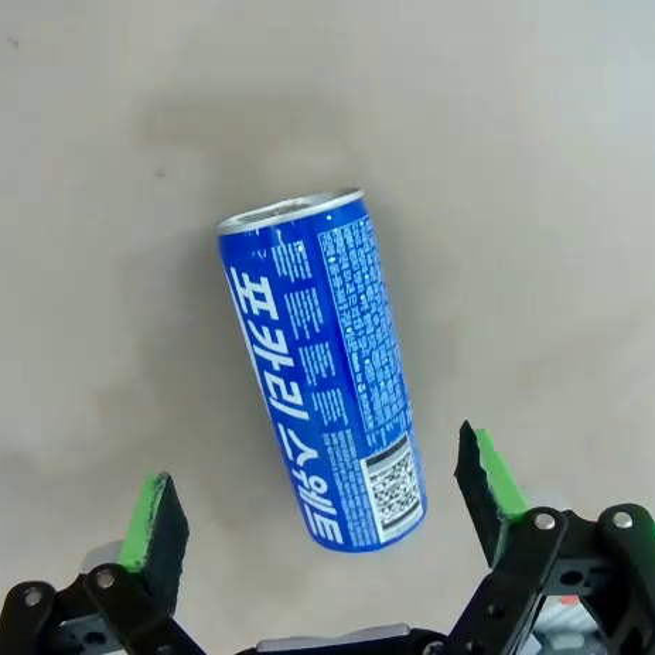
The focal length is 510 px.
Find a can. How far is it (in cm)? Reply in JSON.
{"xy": [324, 368], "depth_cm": 15.9}
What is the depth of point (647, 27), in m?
0.199
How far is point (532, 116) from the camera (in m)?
0.201
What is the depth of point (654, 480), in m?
0.281
